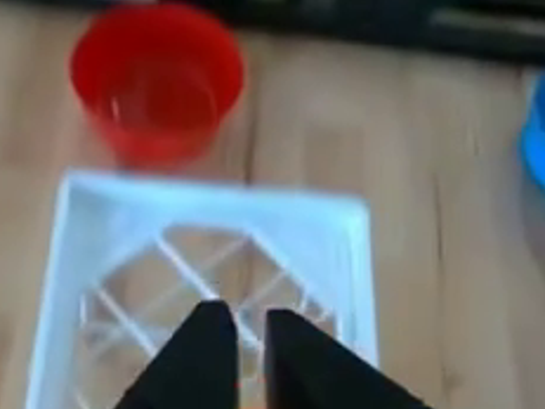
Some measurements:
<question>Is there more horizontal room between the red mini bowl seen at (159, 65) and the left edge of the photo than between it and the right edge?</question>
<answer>no</answer>
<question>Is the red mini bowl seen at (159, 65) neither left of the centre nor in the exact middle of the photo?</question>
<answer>no</answer>
